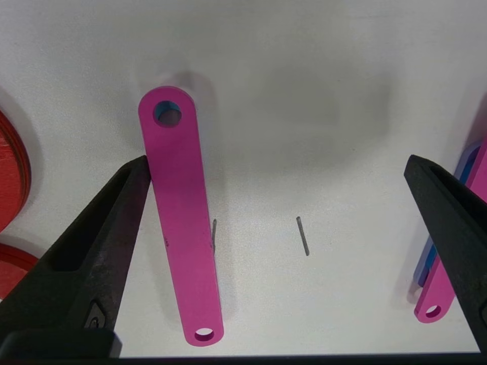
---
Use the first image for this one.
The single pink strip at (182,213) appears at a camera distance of 13.5 centimeters.
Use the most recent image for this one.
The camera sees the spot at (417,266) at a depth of 18.0 centimeters.
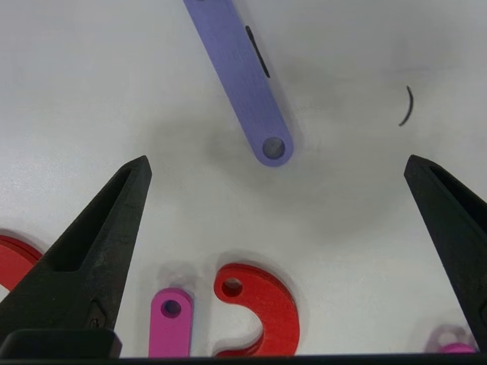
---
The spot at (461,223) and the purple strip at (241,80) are 9.6 centimeters apart.
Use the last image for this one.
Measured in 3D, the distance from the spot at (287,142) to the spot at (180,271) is 8.3 centimeters.
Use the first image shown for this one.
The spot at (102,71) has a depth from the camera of 11.6 centimeters.
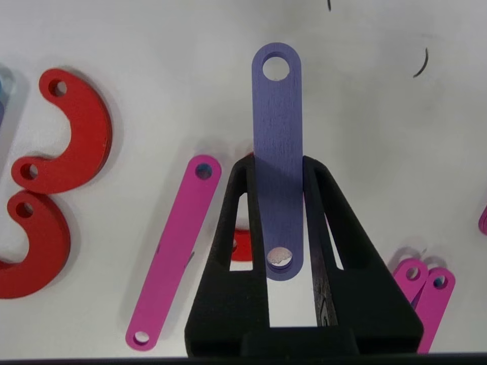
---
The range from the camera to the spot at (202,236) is 20.6 centimeters.
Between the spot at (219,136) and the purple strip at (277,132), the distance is 7.2 centimeters.
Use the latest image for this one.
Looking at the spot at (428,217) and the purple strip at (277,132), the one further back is the spot at (428,217).
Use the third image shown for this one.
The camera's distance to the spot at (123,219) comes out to 20.3 centimeters.
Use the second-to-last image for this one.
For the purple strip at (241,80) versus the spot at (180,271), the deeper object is the spot at (180,271).
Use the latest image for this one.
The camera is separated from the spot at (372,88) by 19.2 centimeters.
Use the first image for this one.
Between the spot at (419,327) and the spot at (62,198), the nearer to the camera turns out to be the spot at (62,198).
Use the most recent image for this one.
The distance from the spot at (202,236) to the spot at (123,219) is 4.9 centimeters.
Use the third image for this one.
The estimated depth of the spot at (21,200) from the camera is 19.0 centimeters.
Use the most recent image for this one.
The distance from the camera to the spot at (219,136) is 19.5 centimeters.
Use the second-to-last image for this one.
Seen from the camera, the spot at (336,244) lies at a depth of 15.9 centimeters.
